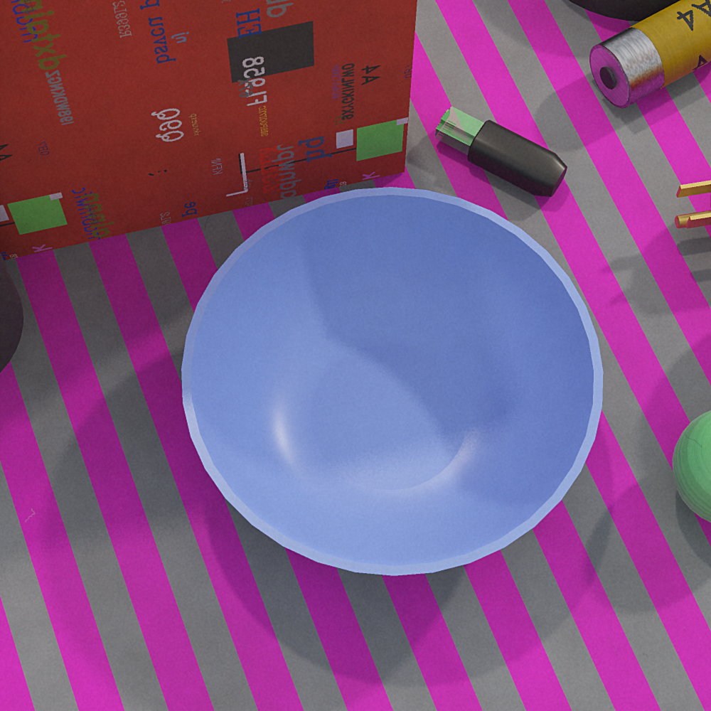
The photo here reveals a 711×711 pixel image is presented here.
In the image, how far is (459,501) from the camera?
50.0cm

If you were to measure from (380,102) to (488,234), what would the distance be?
58 millimetres

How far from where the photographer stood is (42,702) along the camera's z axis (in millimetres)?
479

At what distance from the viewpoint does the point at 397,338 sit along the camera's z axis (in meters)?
0.527

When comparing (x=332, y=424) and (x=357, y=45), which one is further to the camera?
(x=332, y=424)

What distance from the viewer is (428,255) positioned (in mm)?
520

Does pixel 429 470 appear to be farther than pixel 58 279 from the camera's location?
No

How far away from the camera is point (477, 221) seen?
0.505m

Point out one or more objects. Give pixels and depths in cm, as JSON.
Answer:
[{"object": "plug", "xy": [503, 152], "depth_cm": 54.7}, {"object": "bowl", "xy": [392, 381], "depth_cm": 52.1}]

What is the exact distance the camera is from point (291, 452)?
0.509 metres

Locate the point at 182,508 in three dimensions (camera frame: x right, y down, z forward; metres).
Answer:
(-0.058, 0.052, 0.506)

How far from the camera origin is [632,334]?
53.3cm

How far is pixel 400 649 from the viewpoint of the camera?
0.487m

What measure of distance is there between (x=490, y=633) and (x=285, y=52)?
19.8 cm

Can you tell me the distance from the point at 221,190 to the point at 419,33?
0.110 meters

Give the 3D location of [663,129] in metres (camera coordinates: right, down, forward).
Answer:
(0.117, -0.086, 0.568)

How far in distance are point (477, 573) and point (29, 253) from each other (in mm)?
198
